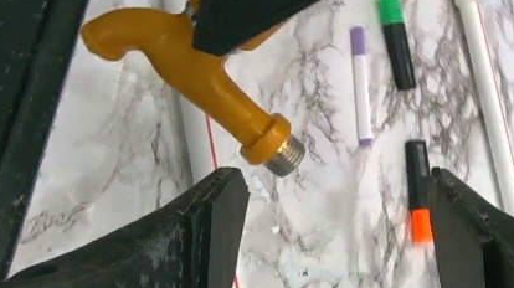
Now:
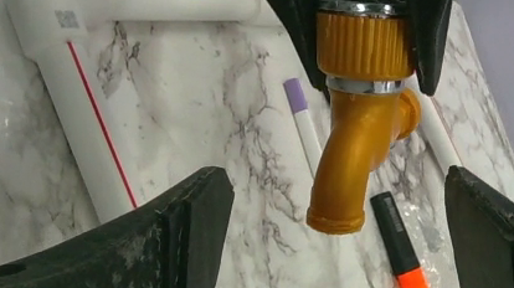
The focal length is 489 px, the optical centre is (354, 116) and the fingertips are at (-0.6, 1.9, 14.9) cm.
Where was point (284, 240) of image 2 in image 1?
[317, 152]
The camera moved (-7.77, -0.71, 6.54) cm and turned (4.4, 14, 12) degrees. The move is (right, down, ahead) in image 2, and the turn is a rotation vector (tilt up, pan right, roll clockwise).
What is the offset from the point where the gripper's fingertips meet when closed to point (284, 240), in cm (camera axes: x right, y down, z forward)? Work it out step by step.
In image 1: (317, 152)
Lens distortion: small
With the camera's turn undone = (317, 152) rotated by (-4.4, -14, -12) degrees = (205, 213)
Shift in x = 205 - 284 = -79 px
Pixels from centre = 205 - 354 = -149 px
Depth = (focal length * move right - pixels from centre * move ahead) / shift = (489 * (-7.77) - (-149) * 6.54) / (-79) = (-3799.53 - (-974.46)) / (-79) = -2825.07 / (-79) = 35.8 cm
Right of the camera = (x - centre x) * depth / focal length = (284 - 354) * 35.8 / 489 = -5.1 cm
Down from the camera = (y - centre y) * depth / focal length = (240 - 116) * 35.8 / 489 = 9.1 cm
From the fingertips = (right, down, depth) - fingertips = (-5.1, 9.1, 35.8) - (-0.6, 1.9, 14.9) = (-4.5, 7.2, 20.9) cm
Between the fingers? no
